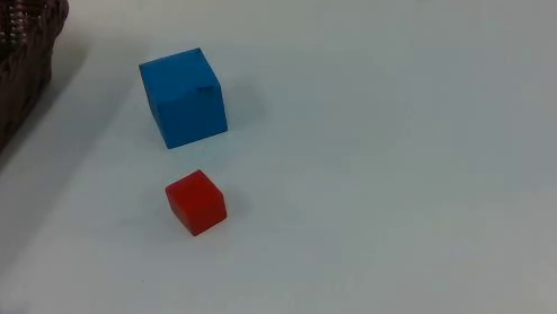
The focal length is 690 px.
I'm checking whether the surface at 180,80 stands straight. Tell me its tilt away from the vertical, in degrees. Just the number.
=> 90
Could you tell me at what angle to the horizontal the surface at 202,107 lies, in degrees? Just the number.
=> 88
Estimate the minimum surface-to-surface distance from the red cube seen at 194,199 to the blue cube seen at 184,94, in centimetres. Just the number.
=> 5.5
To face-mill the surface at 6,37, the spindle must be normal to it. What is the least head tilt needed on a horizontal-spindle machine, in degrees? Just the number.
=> 9
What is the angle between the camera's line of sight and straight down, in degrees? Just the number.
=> 43
